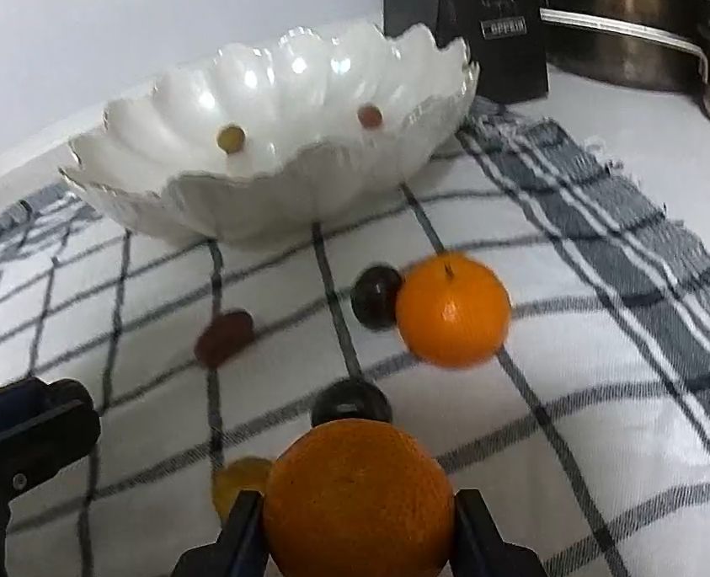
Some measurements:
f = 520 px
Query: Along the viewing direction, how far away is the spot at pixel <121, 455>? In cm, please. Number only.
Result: 20.0
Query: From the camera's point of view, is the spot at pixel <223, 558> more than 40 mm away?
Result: yep
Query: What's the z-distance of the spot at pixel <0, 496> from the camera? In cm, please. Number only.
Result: 10.0
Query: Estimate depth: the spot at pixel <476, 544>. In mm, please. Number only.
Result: 90
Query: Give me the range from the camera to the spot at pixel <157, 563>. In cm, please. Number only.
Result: 16.0
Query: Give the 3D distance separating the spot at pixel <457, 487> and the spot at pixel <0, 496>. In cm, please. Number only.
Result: 14.4
